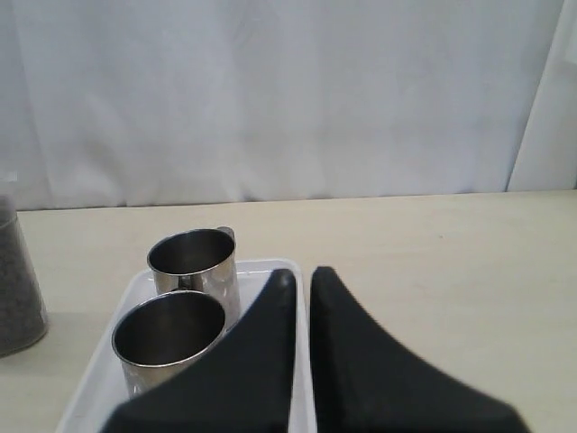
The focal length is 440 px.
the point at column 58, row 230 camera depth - 0.665 m.
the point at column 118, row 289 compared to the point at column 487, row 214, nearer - The point at column 118, row 289.
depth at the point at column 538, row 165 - 0.694 m.
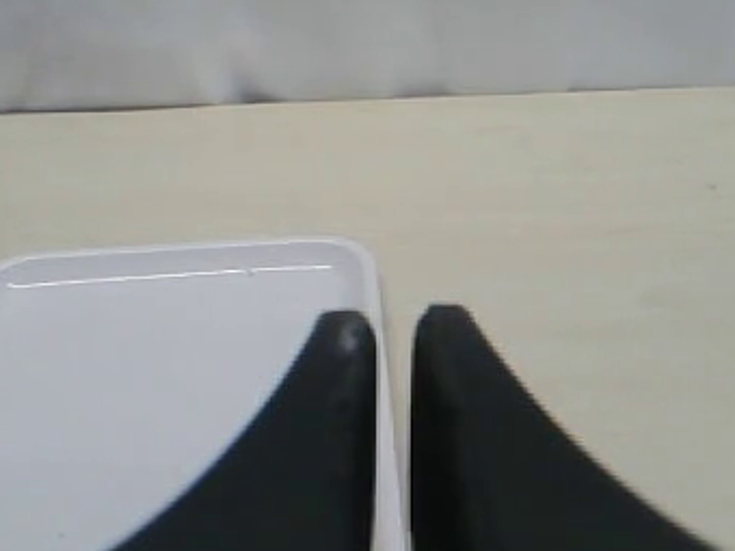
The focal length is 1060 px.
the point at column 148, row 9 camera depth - 0.668 m.
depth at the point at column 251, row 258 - 0.540 m.
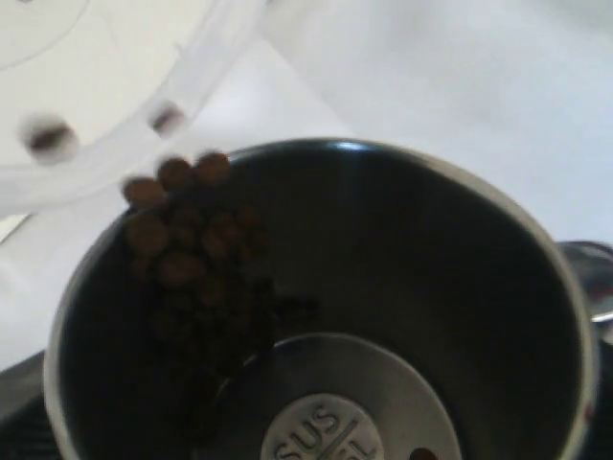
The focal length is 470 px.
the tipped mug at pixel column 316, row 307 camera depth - 0.124 m.
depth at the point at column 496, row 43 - 0.377 m.
